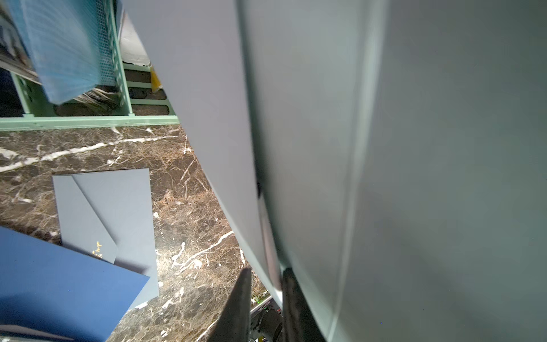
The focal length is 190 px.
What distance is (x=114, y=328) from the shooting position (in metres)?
0.313

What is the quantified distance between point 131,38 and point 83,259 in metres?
0.289

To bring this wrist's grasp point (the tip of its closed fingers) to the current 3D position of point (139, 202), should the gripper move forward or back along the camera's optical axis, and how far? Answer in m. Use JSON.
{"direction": "forward", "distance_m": 0.223}

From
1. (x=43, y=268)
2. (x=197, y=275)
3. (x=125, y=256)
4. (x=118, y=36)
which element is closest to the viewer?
(x=118, y=36)

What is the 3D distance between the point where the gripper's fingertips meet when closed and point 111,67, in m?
0.276

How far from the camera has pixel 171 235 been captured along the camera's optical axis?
0.360 m

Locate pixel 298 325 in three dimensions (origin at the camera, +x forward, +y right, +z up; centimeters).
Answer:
(6.3, 1.0, -4.8)

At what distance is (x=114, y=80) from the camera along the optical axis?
8.89 inches

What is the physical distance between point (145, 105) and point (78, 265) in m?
0.238

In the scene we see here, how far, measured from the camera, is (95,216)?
0.281 m

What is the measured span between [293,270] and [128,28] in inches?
10.43

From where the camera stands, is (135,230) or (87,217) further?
(135,230)

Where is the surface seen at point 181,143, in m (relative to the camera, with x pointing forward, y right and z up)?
(0.355, -0.159, 0.047)

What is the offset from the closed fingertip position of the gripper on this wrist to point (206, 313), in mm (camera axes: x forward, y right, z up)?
(328, -134, -245)

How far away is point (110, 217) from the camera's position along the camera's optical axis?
0.963ft

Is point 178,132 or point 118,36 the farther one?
point 178,132

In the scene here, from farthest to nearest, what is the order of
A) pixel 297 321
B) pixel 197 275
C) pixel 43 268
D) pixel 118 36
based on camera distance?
pixel 197 275
pixel 43 268
pixel 118 36
pixel 297 321

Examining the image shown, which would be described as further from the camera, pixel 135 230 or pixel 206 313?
pixel 206 313

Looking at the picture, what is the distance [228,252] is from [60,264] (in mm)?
275

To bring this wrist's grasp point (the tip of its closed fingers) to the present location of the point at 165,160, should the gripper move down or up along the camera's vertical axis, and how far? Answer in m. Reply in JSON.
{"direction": "up", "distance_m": 0.067}

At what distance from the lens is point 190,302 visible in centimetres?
39.6

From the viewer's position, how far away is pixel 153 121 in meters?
0.272

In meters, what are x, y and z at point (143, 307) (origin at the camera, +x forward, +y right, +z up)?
(0.338, -0.218, -0.227)

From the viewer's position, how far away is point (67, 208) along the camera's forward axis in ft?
0.858

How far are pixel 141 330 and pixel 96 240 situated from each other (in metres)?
0.180

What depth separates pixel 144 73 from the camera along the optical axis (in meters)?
0.304
